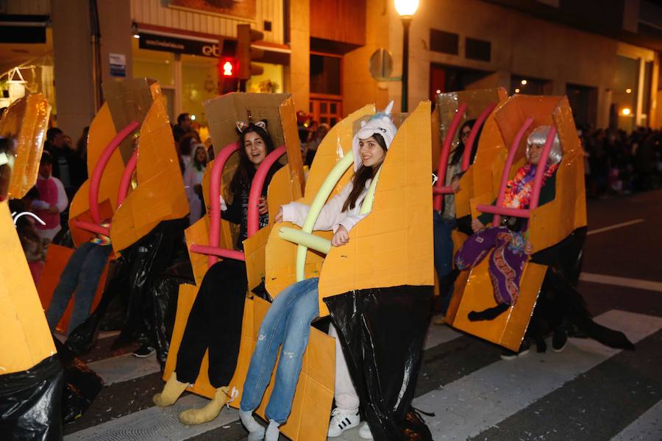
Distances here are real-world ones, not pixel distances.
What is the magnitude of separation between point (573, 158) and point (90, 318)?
3854mm

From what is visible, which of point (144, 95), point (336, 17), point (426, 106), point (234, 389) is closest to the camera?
point (426, 106)

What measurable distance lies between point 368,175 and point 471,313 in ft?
6.14

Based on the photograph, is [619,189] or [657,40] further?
[657,40]

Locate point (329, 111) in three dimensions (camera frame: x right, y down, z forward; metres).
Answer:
(-0.05, -3.12, 17.30)

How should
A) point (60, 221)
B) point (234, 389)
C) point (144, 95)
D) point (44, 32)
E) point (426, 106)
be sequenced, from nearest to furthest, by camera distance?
point (426, 106) → point (234, 389) → point (144, 95) → point (60, 221) → point (44, 32)

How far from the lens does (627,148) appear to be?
18938mm

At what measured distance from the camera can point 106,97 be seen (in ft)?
16.0

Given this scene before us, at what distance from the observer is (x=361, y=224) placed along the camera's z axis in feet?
10.1

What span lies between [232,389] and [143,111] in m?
2.25

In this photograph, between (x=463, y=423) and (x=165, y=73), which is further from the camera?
(x=165, y=73)

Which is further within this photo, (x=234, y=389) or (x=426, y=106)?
(x=234, y=389)

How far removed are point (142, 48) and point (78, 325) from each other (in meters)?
9.22

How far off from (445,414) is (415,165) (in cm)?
168

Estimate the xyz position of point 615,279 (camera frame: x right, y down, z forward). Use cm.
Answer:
(343, 71, 730)

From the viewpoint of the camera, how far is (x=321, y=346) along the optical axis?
3.13 metres

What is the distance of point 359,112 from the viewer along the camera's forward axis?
3.73 m

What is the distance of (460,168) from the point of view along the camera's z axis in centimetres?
577

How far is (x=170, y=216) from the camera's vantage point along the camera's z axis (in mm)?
4500

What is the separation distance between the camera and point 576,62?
2650cm

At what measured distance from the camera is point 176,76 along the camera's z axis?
1347cm

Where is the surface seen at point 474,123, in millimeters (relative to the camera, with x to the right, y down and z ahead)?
(1349, -907, 5672)

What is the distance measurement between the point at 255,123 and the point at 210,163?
40 centimetres
